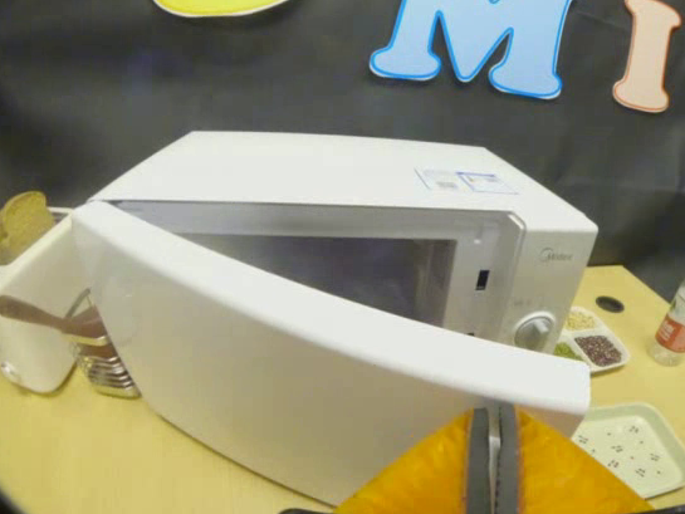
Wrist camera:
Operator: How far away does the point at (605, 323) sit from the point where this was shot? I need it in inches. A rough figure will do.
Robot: 22 in, roughly.
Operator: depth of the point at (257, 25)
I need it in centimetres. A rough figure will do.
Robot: Looks like 53 cm.
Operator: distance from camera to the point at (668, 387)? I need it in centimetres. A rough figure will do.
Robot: Roughly 41 cm.
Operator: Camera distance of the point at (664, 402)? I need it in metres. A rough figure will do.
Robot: About 0.39 m from the camera.
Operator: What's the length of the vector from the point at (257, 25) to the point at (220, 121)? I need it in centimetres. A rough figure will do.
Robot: About 18 cm, straight-line.
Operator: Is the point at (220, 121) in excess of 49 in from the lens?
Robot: Nope.
